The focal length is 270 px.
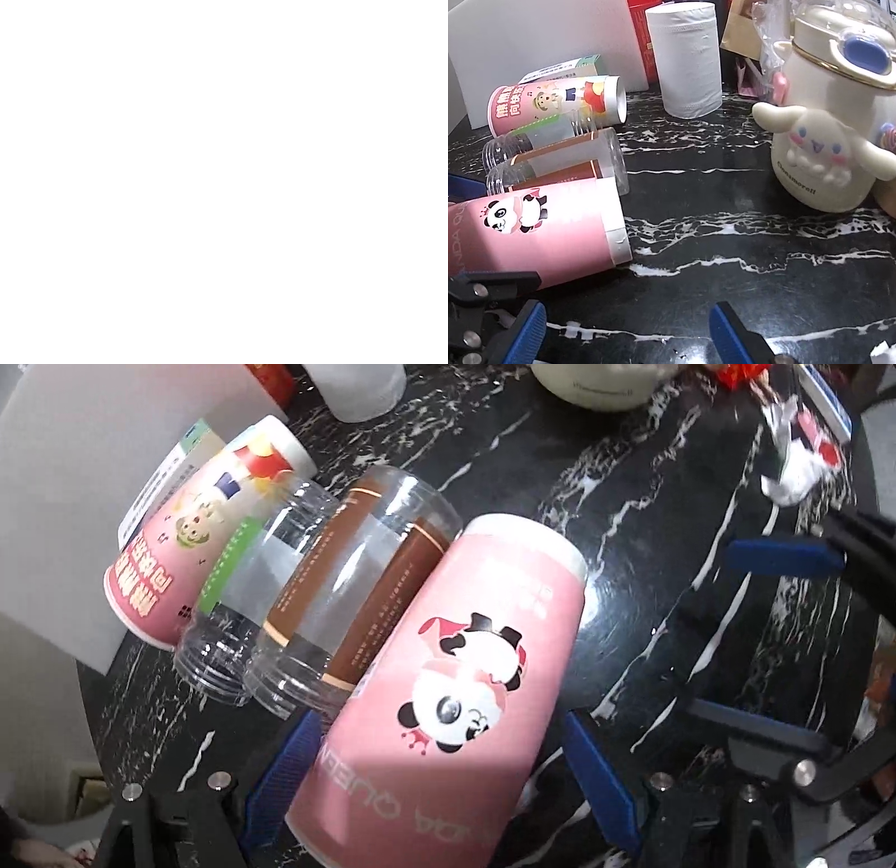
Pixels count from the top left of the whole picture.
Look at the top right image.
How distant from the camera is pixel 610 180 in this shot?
0.568ft

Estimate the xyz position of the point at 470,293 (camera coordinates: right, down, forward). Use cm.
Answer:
(-8.5, 4.5, 8.6)

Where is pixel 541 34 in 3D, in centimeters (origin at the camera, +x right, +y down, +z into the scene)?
(-17.9, -23.3, 33.4)

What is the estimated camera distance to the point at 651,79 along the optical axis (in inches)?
15.57

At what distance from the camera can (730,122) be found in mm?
316

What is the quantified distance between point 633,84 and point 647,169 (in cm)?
18.0

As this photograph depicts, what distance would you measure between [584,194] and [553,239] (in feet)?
0.11

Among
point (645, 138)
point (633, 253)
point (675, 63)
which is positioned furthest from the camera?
point (645, 138)

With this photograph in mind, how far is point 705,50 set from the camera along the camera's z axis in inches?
10.83

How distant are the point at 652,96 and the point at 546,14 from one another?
20.3cm

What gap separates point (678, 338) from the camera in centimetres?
15.5

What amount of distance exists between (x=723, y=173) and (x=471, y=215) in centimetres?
21.3

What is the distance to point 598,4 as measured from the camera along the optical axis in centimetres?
30.4

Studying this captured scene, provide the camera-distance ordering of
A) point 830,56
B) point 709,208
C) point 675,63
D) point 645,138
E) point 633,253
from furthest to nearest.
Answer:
point 645,138, point 675,63, point 709,208, point 633,253, point 830,56

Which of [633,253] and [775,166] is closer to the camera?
[633,253]

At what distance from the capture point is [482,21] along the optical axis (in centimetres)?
31.1

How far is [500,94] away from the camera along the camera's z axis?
0.946 feet

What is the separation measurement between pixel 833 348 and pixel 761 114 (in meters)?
0.16

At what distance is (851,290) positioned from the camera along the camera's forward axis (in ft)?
0.53

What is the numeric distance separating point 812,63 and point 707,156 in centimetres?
15.0

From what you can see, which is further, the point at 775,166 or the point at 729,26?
the point at 729,26

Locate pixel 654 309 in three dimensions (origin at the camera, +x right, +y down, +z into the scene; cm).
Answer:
(-1.0, 8.6, 17.0)
